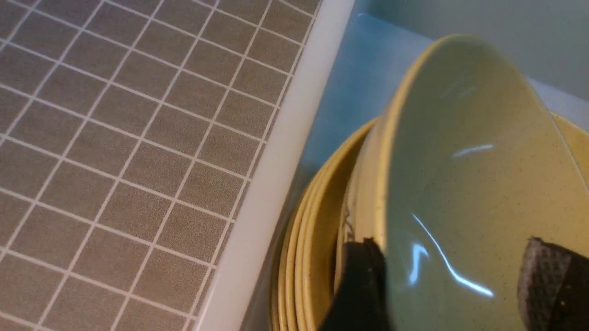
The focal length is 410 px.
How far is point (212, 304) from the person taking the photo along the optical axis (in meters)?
0.192

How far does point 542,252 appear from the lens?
4.39 inches

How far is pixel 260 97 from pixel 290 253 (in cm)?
21.6

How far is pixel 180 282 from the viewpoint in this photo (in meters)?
0.305

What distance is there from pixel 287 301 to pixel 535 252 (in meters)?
0.110

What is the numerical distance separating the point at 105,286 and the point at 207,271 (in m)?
0.070

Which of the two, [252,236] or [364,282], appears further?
[252,236]

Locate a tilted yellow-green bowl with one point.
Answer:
(460,161)

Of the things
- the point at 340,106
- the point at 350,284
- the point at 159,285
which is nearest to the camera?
the point at 350,284

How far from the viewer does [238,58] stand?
0.393 metres

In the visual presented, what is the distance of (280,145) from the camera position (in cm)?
22.5

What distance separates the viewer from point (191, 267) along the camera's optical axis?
1.018 feet

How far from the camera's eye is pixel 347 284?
0.307ft

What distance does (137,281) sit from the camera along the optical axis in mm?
300

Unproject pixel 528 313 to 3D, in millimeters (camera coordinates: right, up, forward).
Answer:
(65, -40, 117)

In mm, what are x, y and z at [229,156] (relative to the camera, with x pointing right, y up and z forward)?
(-57, 12, 351)

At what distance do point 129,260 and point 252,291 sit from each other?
0.145 meters

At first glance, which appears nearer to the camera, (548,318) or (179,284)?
(548,318)
